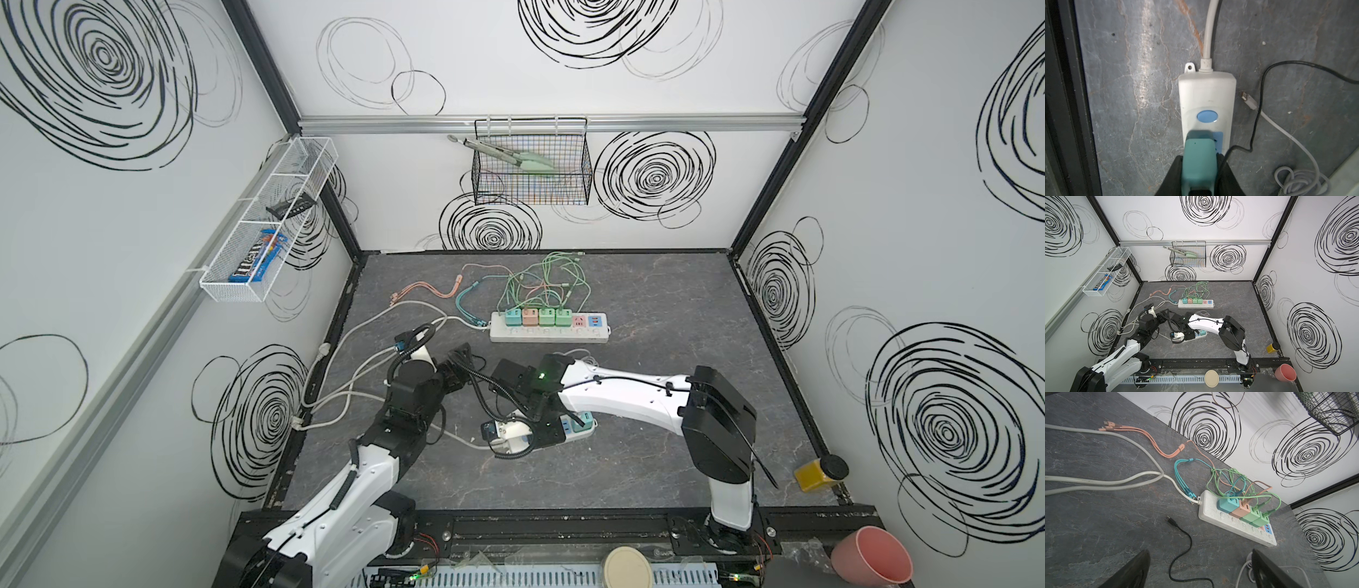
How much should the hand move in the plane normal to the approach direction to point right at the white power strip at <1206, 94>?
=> 8 millimeters right, 45 millimeters up
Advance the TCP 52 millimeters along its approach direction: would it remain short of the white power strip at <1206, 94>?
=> Nope
